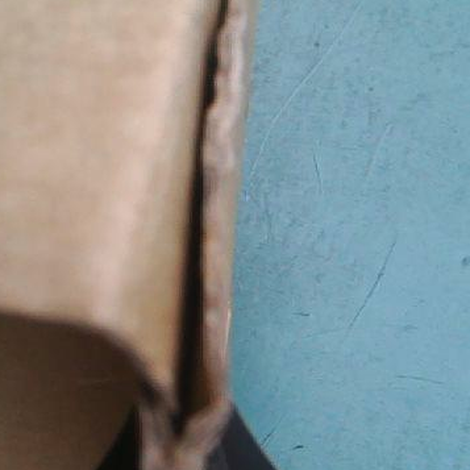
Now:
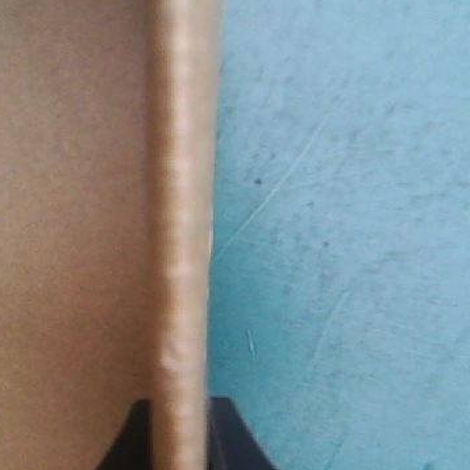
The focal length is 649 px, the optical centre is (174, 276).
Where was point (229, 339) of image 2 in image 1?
[301, 163]
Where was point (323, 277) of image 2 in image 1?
[370, 114]
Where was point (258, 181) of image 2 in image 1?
[317, 44]
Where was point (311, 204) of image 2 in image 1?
[358, 60]
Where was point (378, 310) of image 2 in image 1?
[414, 138]
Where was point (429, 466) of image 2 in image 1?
[466, 260]
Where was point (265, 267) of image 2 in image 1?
[326, 108]
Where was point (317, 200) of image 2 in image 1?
[362, 57]
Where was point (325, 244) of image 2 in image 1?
[370, 89]
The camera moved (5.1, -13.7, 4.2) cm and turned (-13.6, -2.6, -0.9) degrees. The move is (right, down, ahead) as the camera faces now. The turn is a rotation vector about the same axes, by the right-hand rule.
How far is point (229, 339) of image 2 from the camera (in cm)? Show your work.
In image 1: (301, 163)
Lens distortion: small
Without the rotation = (301, 163) rotated by (13.6, 2.6, 0.9) degrees = (346, -6)
Shift in y = -6 - 339 = -345 px
Pixels from centre = -6 - 276 = -282 px
Depth = (focal length × move down - pixels from centre × move ahead) / shift = (649 × (-13.7) - (-282) × 4.2) / (-345) = (-8891.3 - (-1184.4)) / (-345) = -7706.9 / (-345) = 22.3 cm
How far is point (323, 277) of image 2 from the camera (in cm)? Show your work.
In image 1: (370, 114)
Lens distortion: small
Without the rotation = (370, 114) rotated by (13.6, 2.6, 0.9) degrees = (427, -64)
Shift in y = -64 - 277 = -341 px
Pixels from centre = -64 - 276 = -340 px
Depth = (focal length × move down - pixels from centre × move ahead) / shift = (649 × (-13.7) - (-340) × 4.2) / (-341) = (-8891.3 - (-1428)) / (-341) = -7463.3 / (-341) = 21.9 cm
